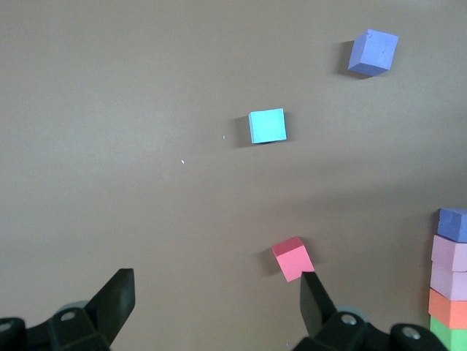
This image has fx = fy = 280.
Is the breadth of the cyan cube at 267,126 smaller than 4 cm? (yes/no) no
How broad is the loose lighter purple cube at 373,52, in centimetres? 7.9
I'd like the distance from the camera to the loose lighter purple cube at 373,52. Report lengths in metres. 0.526
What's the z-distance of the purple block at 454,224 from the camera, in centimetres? 58.3
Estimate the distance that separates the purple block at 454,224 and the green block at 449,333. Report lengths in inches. 9.5
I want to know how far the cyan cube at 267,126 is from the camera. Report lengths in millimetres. 536
